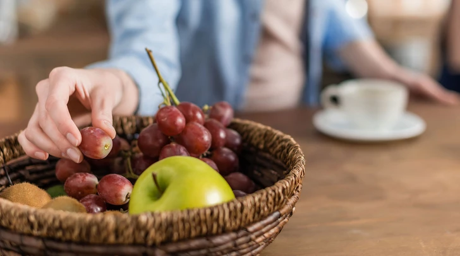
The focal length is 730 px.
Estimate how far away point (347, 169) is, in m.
0.807
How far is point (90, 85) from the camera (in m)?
0.653
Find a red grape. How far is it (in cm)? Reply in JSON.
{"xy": [195, 138], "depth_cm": 63.0}
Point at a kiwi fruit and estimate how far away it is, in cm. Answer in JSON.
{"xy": [66, 205], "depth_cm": 54.7}
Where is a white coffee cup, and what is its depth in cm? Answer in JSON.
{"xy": [368, 102], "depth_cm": 94.5}
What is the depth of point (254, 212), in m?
0.513
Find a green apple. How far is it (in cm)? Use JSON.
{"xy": [178, 186], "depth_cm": 52.2}
